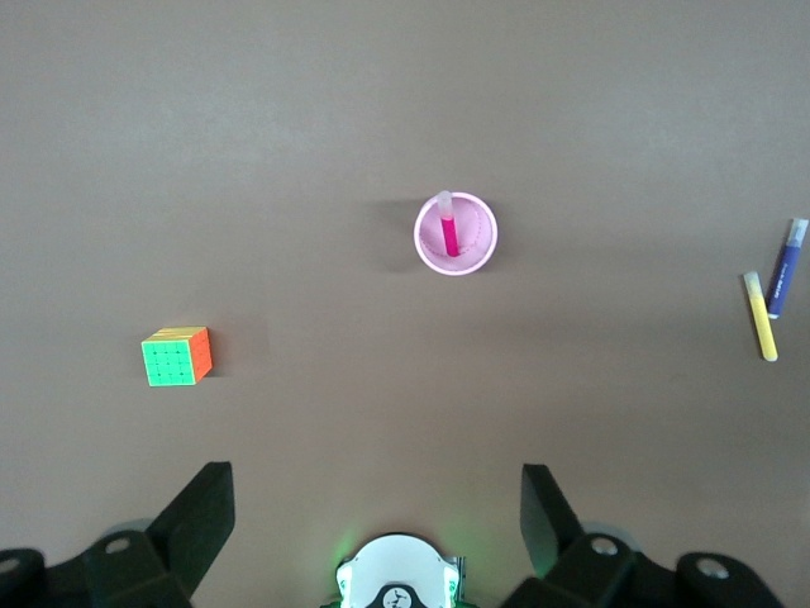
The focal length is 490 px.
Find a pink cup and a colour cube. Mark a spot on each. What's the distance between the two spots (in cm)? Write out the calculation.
Pink cup: at (476, 227), depth ≈ 61.3 cm
Colour cube: at (179, 351), depth ≈ 61.5 cm
Offset in the image plane ≈ 40.5 cm
Depth offset = 61.5 - 61.3 = 0.2 cm
Straight-line distance = √(offset in the image plane² + depth offset²) = √(40.5² + 0.2²) = 40.5 cm
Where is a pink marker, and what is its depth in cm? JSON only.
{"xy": [446, 199], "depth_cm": 55.5}
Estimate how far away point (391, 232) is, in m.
0.632
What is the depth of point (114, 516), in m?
0.742
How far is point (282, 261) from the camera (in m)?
0.642
